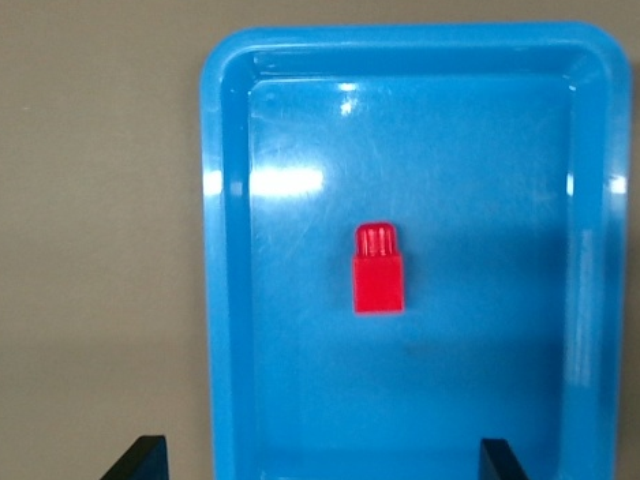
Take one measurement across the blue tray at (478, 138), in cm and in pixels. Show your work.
Actual size: about 26.5 cm
Edge pixels: (208, 286), (623, 279)
Apparent size = sqrt((623 - 208)^2 + (286 - 279)^2) = 415 px
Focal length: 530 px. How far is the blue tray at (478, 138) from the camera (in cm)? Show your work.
Distance = focal length * actual size / apparent size = 530 * 26.5 / 415 = 33.8 cm
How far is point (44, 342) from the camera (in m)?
0.37
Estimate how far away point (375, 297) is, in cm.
34.0
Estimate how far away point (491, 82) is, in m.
0.35
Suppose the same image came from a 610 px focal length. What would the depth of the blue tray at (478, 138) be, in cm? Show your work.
Distance = focal length * actual size / apparent size = 610 * 26.5 / 415 = 39.0 cm
